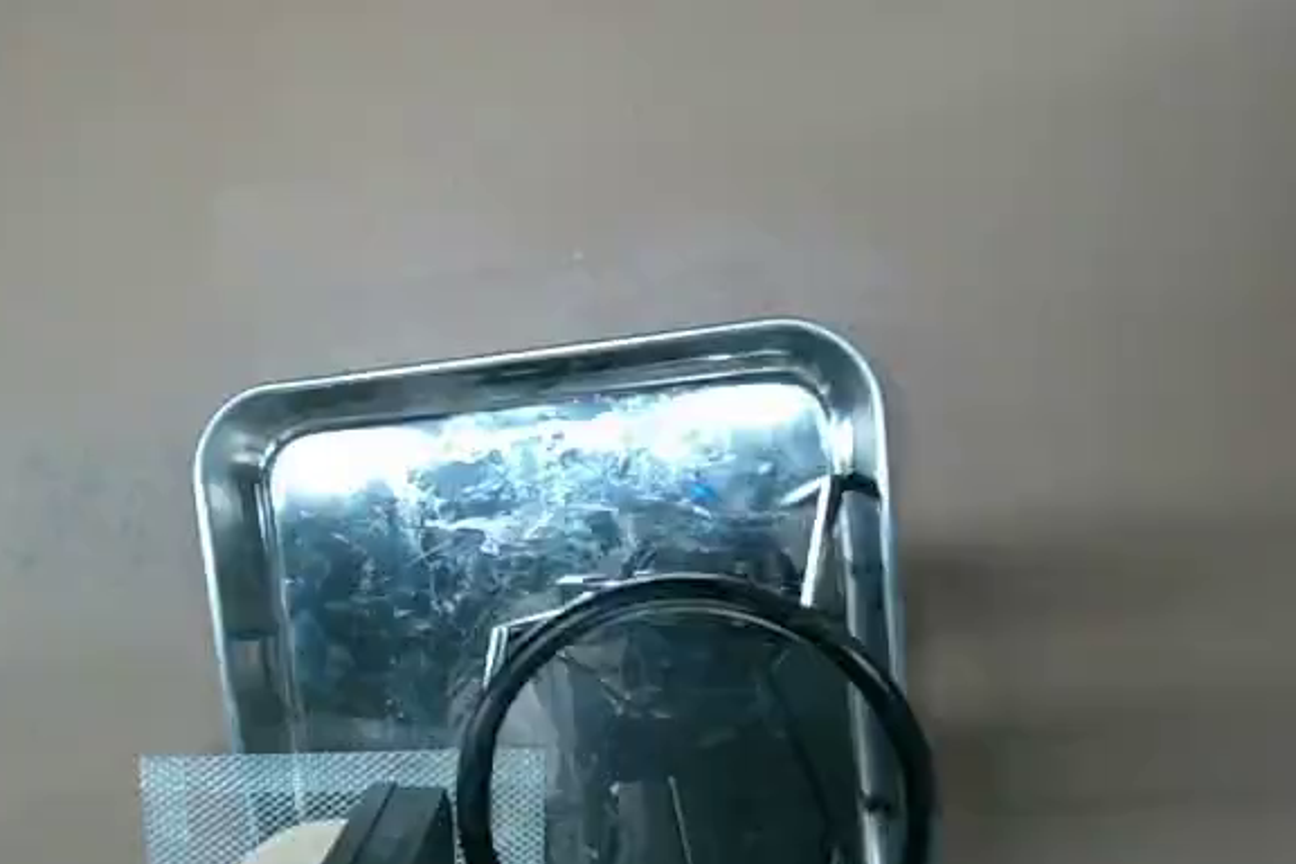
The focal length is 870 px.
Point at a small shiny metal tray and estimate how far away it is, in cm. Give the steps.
Pixel: (394, 514)
Opposite edges: (207, 584), (888, 494)
Size in the image = √((888 - 207)² + (584 - 494)²) = 687 px
Real size ≈ 20.5 cm
Depth = focal length · real size / size in the image = 870 · 20.5 / 687 = 26.0 cm
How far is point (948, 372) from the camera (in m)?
0.251
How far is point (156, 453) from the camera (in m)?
0.290
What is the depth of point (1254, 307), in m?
0.238
